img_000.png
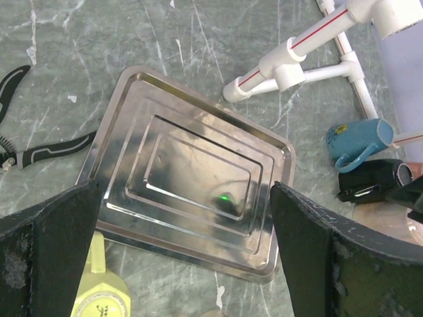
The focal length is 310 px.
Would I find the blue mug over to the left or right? Right
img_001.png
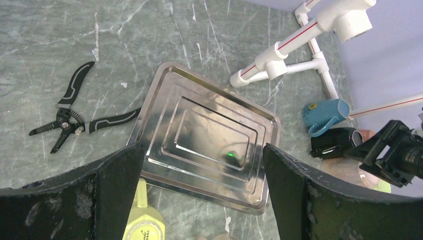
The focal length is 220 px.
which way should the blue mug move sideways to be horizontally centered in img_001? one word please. Left
